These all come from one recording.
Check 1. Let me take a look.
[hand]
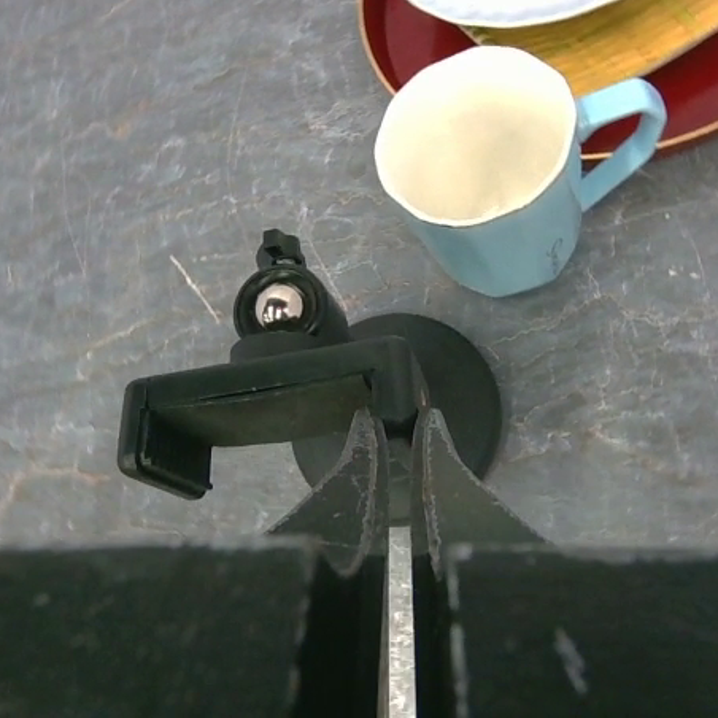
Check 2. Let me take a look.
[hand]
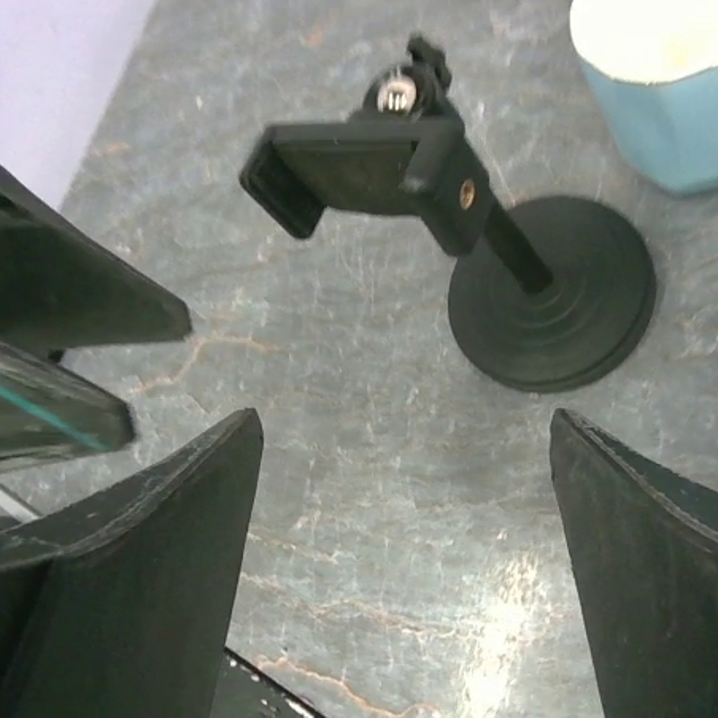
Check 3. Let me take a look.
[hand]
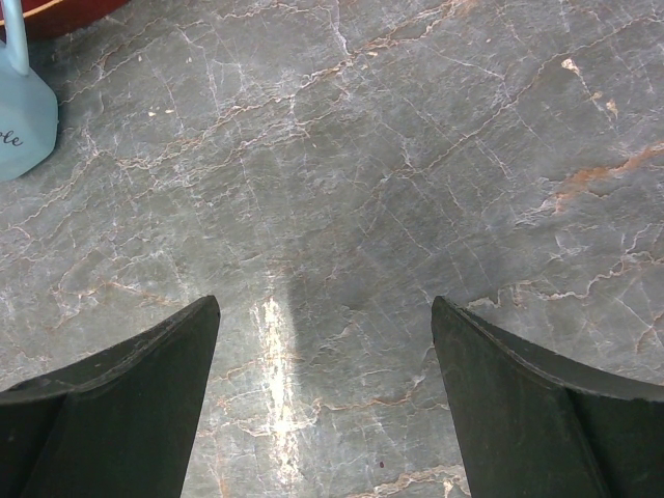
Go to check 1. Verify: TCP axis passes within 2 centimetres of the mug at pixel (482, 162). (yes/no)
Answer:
No
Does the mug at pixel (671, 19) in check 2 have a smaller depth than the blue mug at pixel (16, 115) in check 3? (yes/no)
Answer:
No
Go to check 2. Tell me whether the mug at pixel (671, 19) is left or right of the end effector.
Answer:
right
